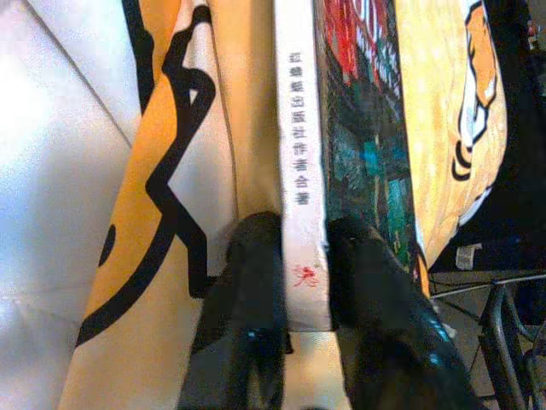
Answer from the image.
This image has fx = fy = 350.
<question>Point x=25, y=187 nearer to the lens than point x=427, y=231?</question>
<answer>yes</answer>
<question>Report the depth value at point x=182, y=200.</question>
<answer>roughly 104 mm</answer>
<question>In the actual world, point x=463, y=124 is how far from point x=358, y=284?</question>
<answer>roughly 314 mm</answer>
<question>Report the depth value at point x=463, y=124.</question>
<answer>roughly 319 mm</answer>
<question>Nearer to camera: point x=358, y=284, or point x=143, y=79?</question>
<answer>point x=358, y=284</answer>
